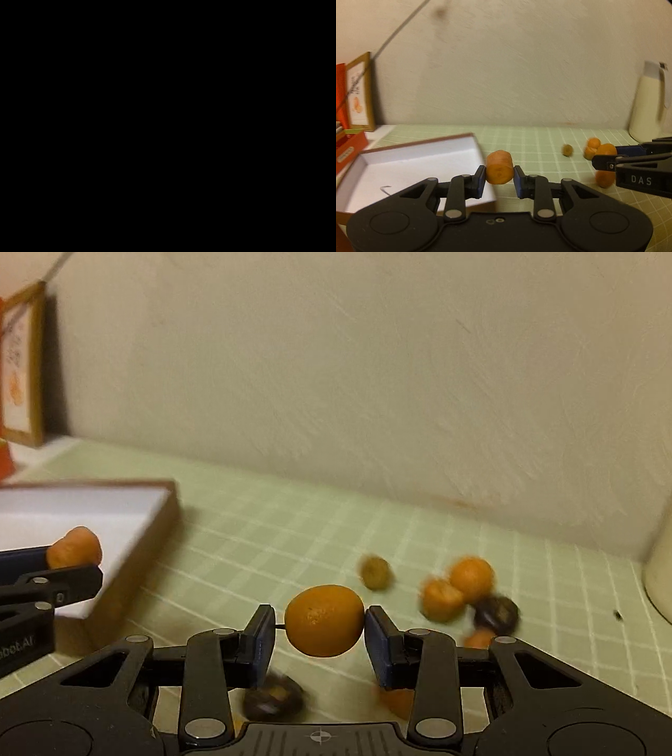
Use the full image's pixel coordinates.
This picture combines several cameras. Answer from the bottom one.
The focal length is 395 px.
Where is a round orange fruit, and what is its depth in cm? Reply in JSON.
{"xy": [324, 620], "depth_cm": 13.0}
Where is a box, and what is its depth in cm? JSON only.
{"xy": [58, 510], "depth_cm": 41.2}
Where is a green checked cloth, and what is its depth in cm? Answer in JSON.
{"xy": [269, 525], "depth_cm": 40.5}
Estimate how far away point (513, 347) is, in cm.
34.0
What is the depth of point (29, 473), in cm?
52.4
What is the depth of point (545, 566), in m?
0.346
